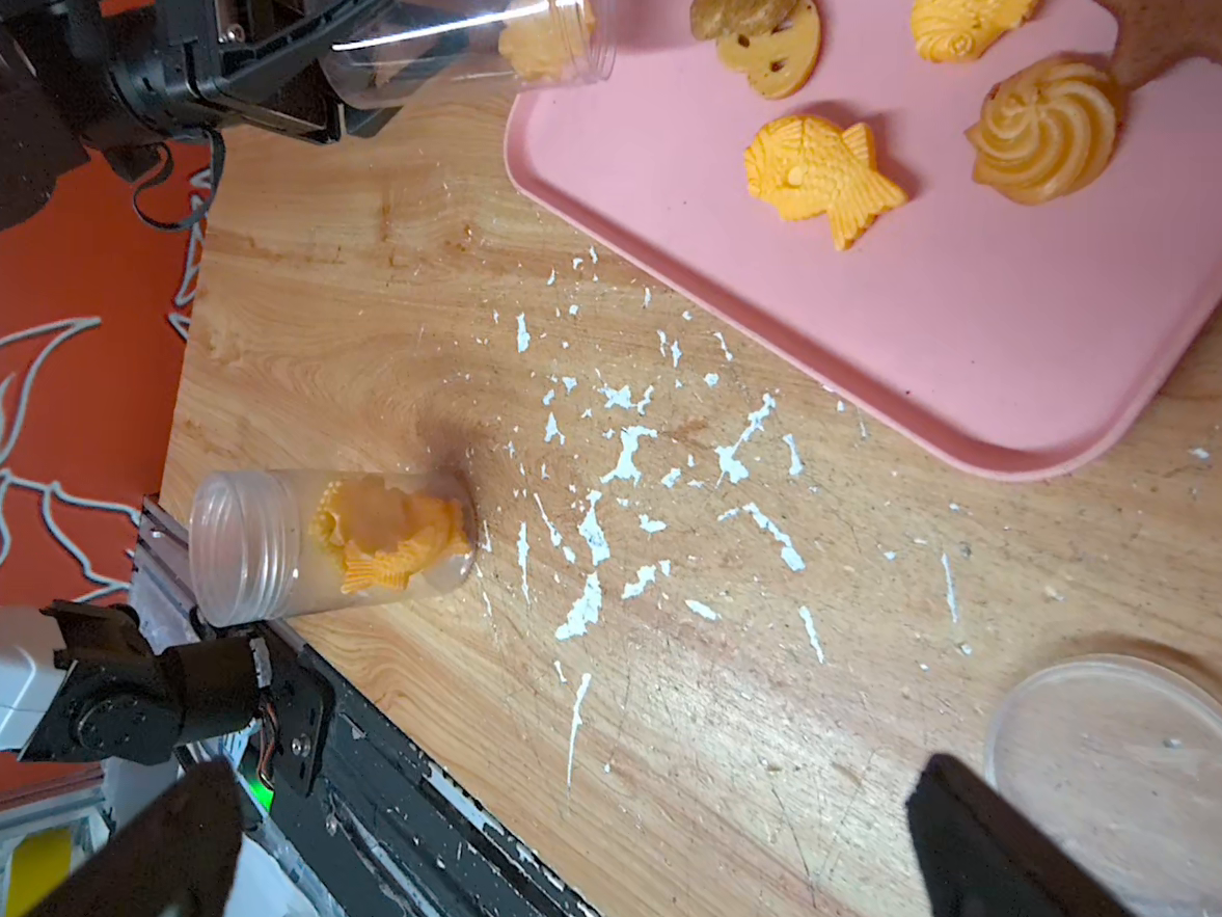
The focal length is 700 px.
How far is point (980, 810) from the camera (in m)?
0.082
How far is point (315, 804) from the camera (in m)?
0.466
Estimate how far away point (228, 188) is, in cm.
67.0
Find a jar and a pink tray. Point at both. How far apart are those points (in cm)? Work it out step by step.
Jar: pixel (303, 540), depth ≈ 31.2 cm
Pink tray: pixel (1003, 324), depth ≈ 22.5 cm
Gap in the image plane ≈ 27.3 cm
Depth gap = 31.2 − 22.5 = 8.7 cm
Total distance = √(gap in the image plane² + depth gap²) = √(27.3² + 8.7²) = 28.7 cm
